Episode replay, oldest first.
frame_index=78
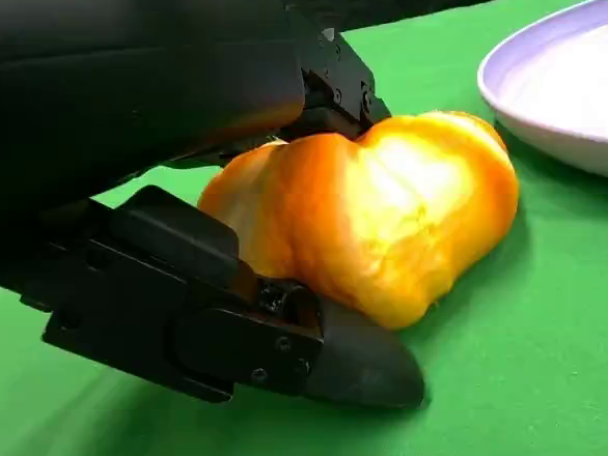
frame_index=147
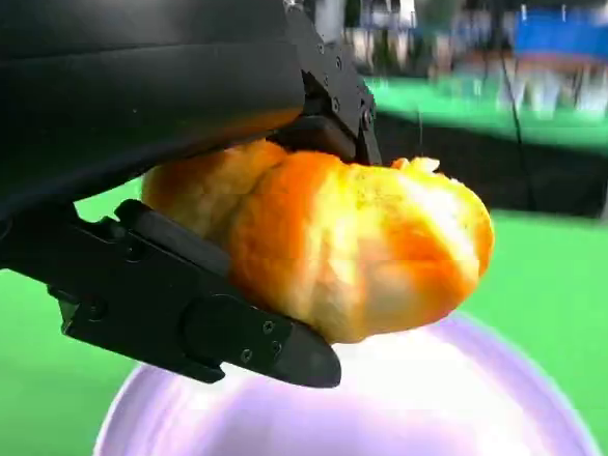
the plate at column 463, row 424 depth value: 0.20 m.
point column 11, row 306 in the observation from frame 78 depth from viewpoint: 0.20 m.
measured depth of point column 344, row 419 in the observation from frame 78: 0.10 m.
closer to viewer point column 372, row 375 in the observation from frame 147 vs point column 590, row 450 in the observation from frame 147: Point column 590, row 450 in the observation from frame 147.
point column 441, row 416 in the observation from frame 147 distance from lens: 0.20 m.
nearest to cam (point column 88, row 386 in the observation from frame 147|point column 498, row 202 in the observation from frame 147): Point column 88, row 386 in the observation from frame 147.
